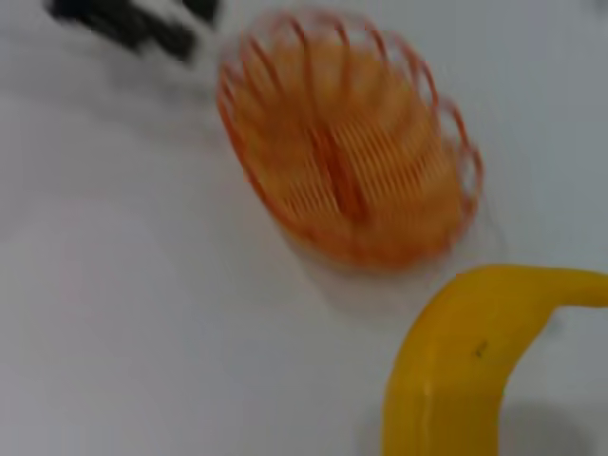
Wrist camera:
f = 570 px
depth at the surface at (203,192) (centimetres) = 33.1
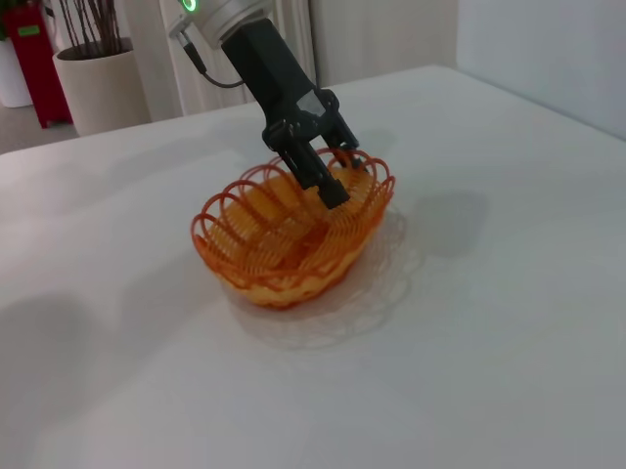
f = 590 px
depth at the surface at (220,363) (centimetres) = 34.3
